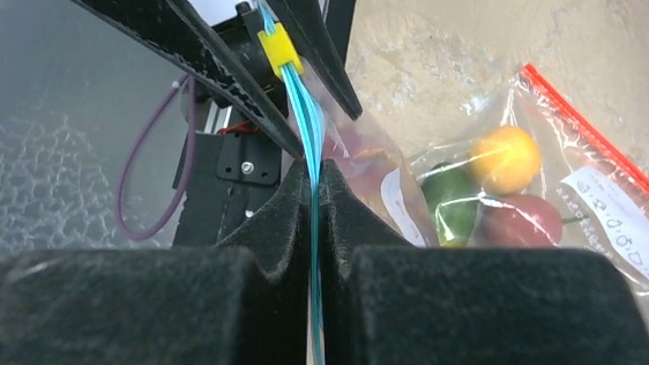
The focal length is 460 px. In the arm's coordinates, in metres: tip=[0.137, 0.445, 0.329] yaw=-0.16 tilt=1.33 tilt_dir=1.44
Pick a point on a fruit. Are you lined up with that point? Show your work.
Fruit: pixel (504, 158)
Spot straight below the gripper: (314, 166)
Error right in the image ≈ 0.129 m
Error up in the image ≈ 0.086 m
Image right, in the arm's axes = (cos(yaw), sin(yaw)) = (cos(-0.16), sin(-0.16)) = (0.987, -0.159)
Image up, in the arm's axes = (-sin(yaw), cos(yaw)) = (0.159, 0.987)
Move = error right × image right + error up × image up = 0.129 × (0.987, -0.159) + 0.086 × (0.159, 0.987) = (0.141, 0.064) m
Goal = tip + move = (0.137, 0.445) + (0.141, 0.064) = (0.278, 0.509) m
Length of the move = √(0.141² + 0.064²) = 0.155 m
Lined up (within 0.02 m)? 0.155 ≥ 0.02, so no
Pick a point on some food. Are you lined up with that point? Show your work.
Food: pixel (450, 192)
Spot straight below the gripper: (314, 166)
Error right in the image ≈ 0.081 m
Error up in the image ≈ 0.060 m (as if seen from straight overhead; perspective puts the point's pixel below the landing spot)
Image right, in the arm's axes = (cos(yaw), sin(yaw)) = (cos(-0.16), sin(-0.16)) = (0.987, -0.159)
Image up, in the arm's axes = (-sin(yaw), cos(yaw)) = (0.159, 0.987)
Move = error right × image right + error up × image up = 0.081 × (0.987, -0.159) + 0.060 × (0.159, 0.987) = (0.089, 0.046) m
Goal = tip + move = (0.137, 0.445) + (0.089, 0.046) = (0.226, 0.491) m
Length of the move = √(0.089² + 0.046²) = 0.100 m
Lined up (within 0.02 m)? 0.100 ≥ 0.02, so no
